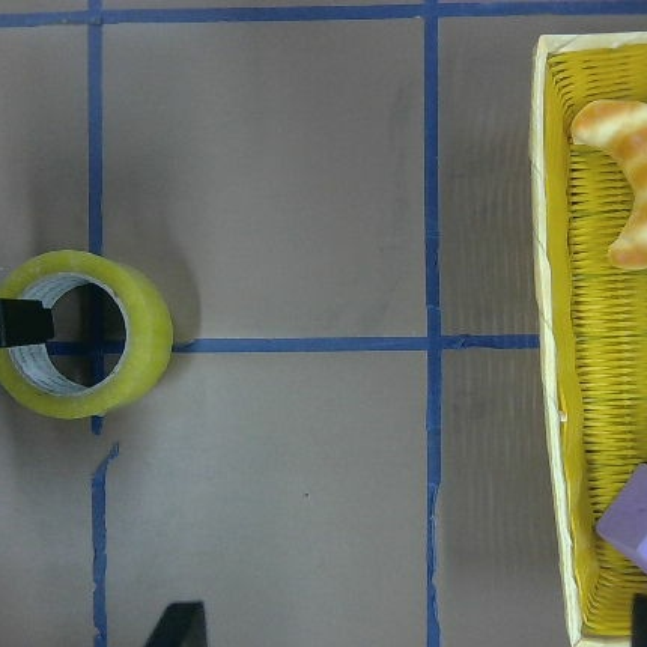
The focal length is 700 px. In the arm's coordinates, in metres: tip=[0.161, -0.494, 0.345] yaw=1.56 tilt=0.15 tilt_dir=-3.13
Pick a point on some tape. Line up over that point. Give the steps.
Tape: at (26, 372)
Going straight down, the gripper lands at: (386, 465)
Offset right in the picture ≈ -0.236 m
Offset up in the picture ≈ 0.069 m
Picture right, in the arm's axes = (cos(yaw), sin(yaw)) = (cos(1.56), sin(1.56)) = (0.011, 1.000)
Picture up, in the arm's axes = (-sin(yaw), cos(yaw)) = (-1.000, 0.011)
Move = offset right · picture right + offset up · picture up = -0.236 · (0.011, 1.000) + 0.069 · (-1.000, 0.011) = (-0.072, -0.235) m
Goal = tip + move = (0.161, -0.494) + (-0.072, -0.235) = (0.089, -0.729) m
Distance to move = √((-0.072)² + (-0.235)²) = 0.246 m
Lined up to begin with (within 0.02 m)? 0.246 ≥ 0.02, so no
